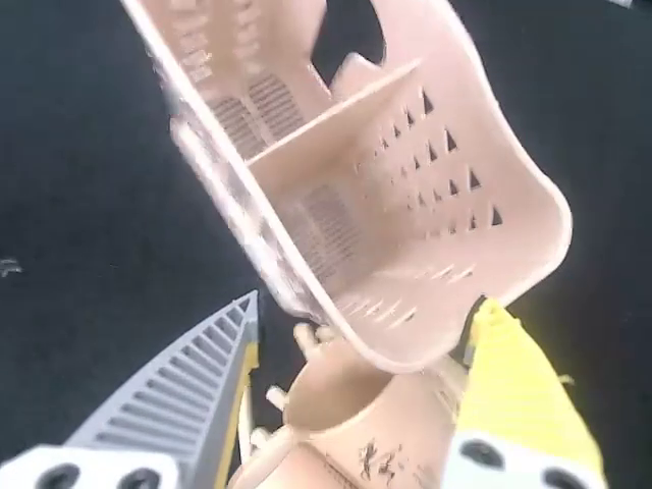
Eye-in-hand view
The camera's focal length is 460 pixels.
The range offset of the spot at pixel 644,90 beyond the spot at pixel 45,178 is 5.0 cm.
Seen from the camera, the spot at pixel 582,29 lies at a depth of 31.6 cm.
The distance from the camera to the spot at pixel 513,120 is 30.5 cm.
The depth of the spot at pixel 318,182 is 27.6 cm.
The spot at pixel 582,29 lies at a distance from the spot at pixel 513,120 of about 8.4 cm.
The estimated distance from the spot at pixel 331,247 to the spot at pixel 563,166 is 16.5 cm.
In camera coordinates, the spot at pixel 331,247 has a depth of 27.6 cm.
